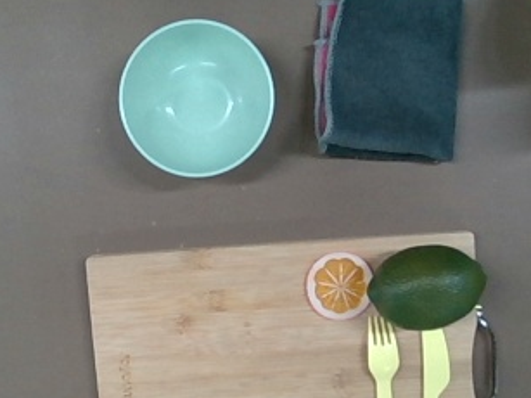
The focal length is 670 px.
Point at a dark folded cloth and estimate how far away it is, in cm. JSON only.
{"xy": [390, 71], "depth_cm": 54.4}
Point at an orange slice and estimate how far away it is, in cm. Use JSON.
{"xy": [338, 284], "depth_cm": 56.3}
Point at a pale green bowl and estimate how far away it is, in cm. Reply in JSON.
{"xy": [196, 97], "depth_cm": 55.6}
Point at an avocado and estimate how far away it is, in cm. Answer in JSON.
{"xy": [426, 286], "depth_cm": 50.6}
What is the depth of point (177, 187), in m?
0.58
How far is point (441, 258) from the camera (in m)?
0.51
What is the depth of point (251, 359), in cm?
57.8
